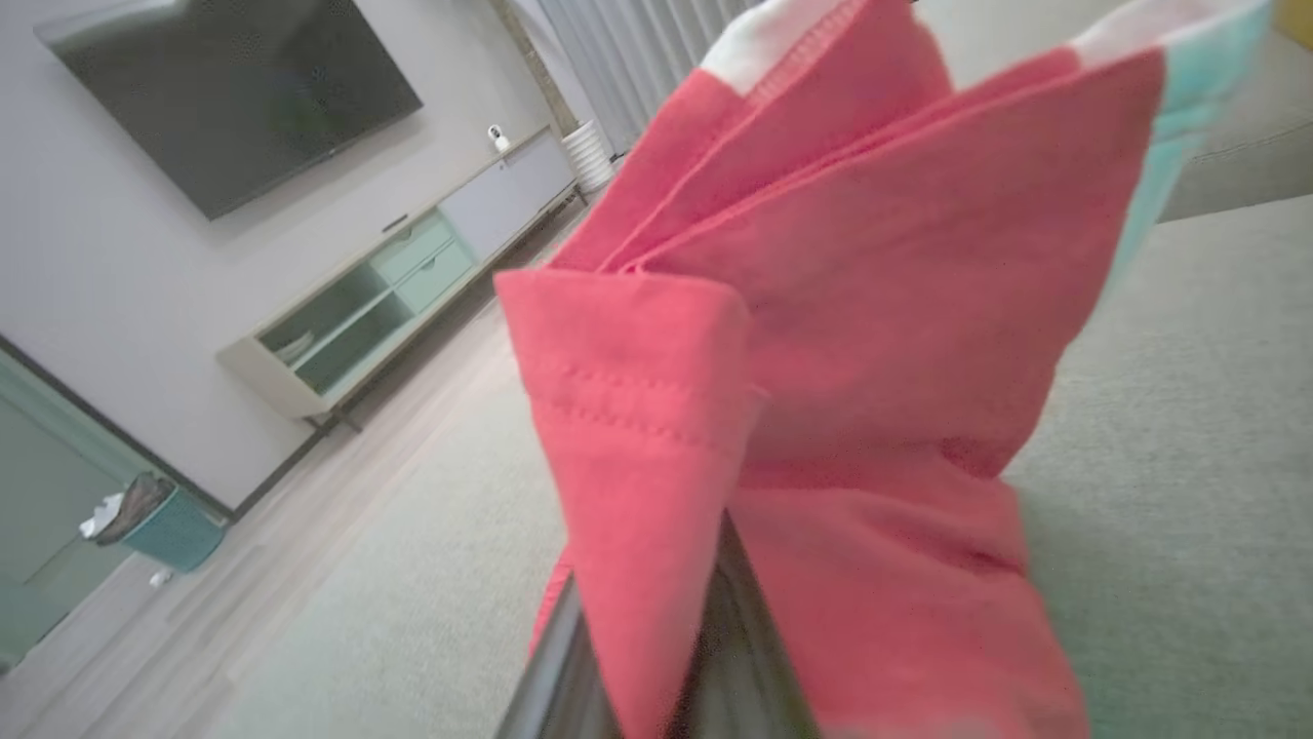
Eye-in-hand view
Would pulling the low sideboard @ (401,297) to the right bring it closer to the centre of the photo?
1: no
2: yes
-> 2
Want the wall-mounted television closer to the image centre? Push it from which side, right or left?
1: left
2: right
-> 1
